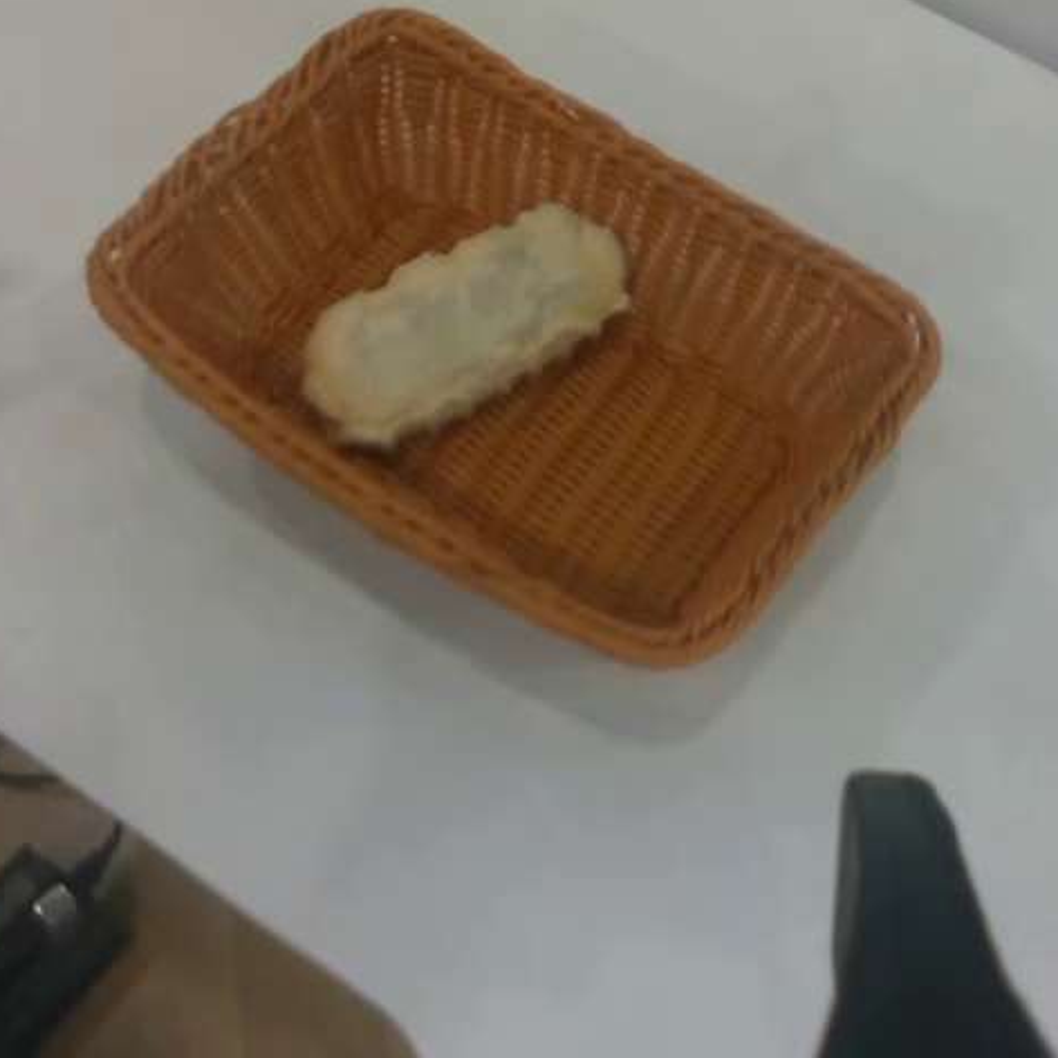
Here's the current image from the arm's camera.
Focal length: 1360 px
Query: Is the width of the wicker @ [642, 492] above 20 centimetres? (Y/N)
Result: Y
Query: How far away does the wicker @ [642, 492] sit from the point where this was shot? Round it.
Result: 0.58 metres
